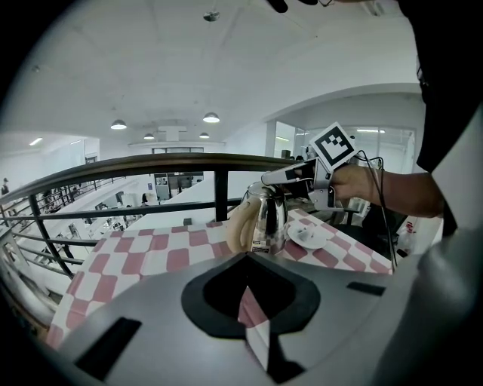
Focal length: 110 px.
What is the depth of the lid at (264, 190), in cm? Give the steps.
Physical size ≈ 8.7 cm
Edges: (249, 186), (283, 195)
Size in the image = √((283 − 249)² + (195 − 186)²) = 35 px
Depth = focal length × physical size ÷ size in the image = 110 × 8.7 ÷ 35 = 27.3 cm
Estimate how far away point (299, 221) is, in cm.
52.4
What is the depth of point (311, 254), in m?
0.316
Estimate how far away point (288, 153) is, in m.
2.304
